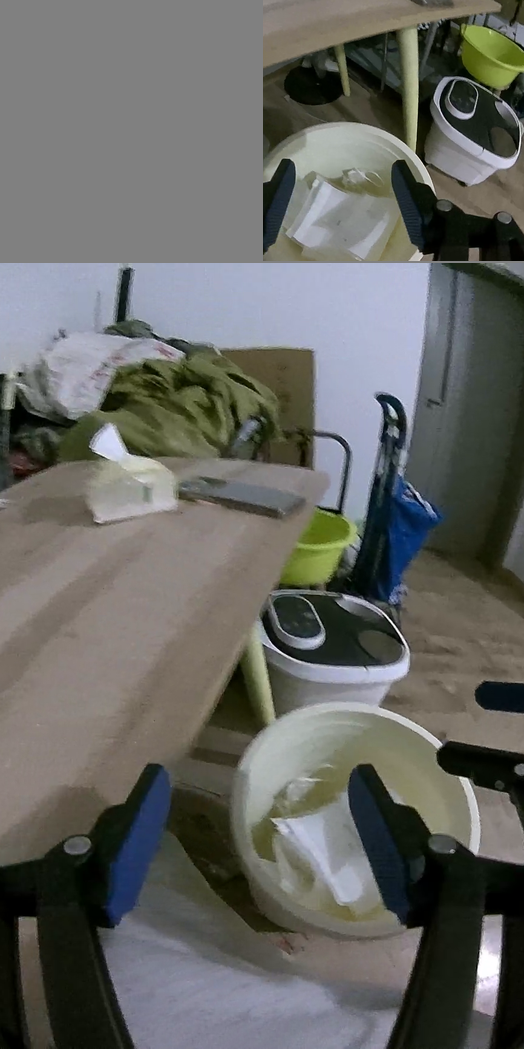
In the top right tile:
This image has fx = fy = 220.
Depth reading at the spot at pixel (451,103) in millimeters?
About 735 millimeters

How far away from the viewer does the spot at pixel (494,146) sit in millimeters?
About 705 millimeters

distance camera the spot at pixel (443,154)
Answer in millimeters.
About 841 millimeters

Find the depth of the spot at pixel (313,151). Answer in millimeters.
About 304 millimeters

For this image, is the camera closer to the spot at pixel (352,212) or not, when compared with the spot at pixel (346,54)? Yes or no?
Yes

